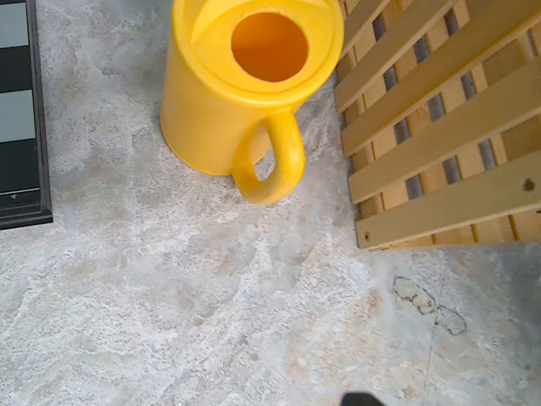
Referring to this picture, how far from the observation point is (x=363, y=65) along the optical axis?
0.316m

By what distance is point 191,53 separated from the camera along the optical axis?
0.202m

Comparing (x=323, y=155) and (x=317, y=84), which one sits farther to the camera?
(x=323, y=155)

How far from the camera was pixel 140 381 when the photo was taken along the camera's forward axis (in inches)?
10.44

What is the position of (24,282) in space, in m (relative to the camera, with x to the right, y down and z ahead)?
(-0.177, 0.056, 0.250)

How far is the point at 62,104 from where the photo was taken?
0.938ft

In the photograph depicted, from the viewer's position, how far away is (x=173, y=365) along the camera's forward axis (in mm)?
275

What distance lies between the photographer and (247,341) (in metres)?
0.295

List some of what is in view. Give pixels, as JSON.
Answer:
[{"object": "yellow watering can", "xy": [252, 59]}]

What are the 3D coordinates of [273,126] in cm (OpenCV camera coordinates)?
(0.0, -3.9, 22.4)

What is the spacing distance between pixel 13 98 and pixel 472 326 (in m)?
0.375

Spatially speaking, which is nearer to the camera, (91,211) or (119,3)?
(91,211)

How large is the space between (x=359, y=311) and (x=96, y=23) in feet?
1.003

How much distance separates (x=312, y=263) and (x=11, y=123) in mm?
244

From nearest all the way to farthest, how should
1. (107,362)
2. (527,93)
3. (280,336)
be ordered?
(527,93), (107,362), (280,336)

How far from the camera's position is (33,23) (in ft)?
0.903

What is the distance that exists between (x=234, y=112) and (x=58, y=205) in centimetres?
15.7

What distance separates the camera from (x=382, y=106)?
0.975 feet
